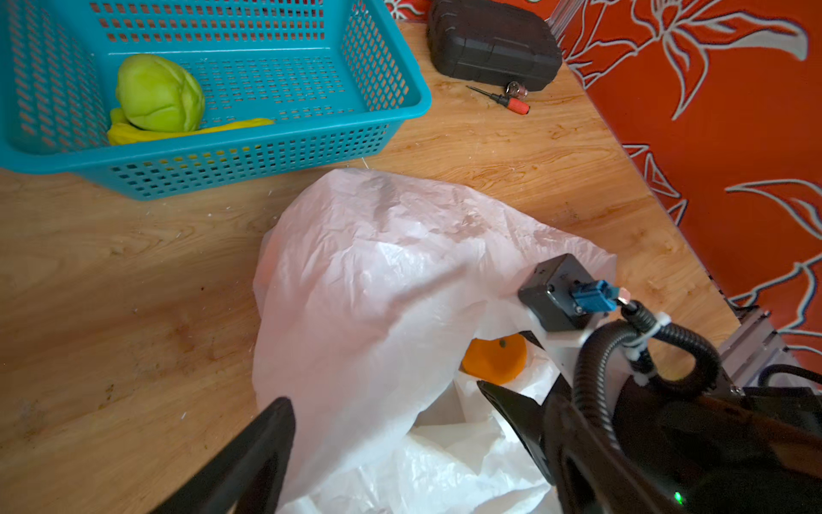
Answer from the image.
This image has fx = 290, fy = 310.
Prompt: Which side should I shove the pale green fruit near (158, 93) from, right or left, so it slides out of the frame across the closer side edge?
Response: right

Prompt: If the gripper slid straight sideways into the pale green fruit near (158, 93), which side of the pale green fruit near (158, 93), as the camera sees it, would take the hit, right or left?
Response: right

